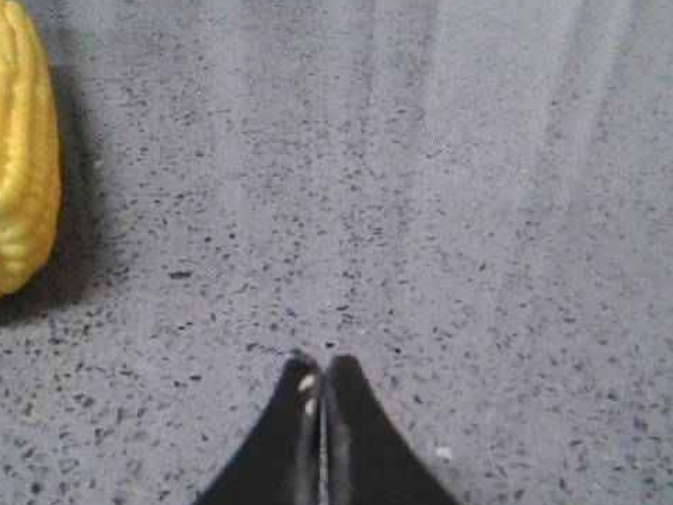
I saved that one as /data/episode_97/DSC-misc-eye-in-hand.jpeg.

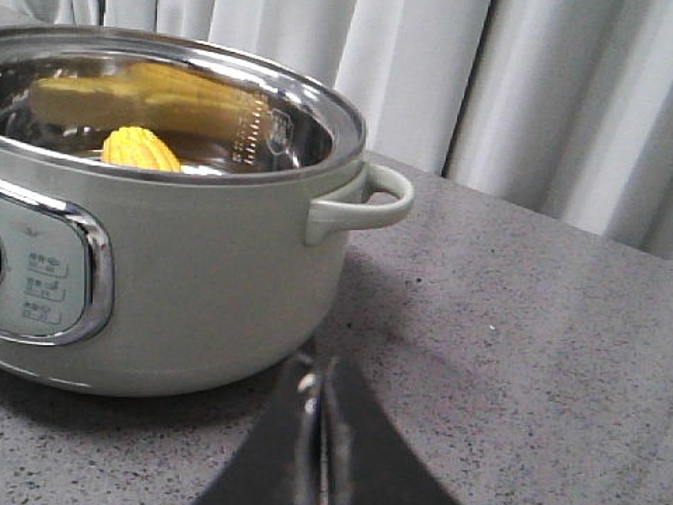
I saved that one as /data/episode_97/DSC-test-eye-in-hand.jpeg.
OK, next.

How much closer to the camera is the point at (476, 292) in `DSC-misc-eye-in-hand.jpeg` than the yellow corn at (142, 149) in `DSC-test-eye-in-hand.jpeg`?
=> 8 inches
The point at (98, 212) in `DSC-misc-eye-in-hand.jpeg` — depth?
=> 9 inches
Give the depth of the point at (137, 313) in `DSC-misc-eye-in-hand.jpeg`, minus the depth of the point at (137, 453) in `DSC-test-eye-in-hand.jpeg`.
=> -5 inches
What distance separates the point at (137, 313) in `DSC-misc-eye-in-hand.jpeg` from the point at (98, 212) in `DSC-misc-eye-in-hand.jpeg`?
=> 2 inches
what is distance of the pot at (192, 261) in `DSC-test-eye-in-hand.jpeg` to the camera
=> 12 inches
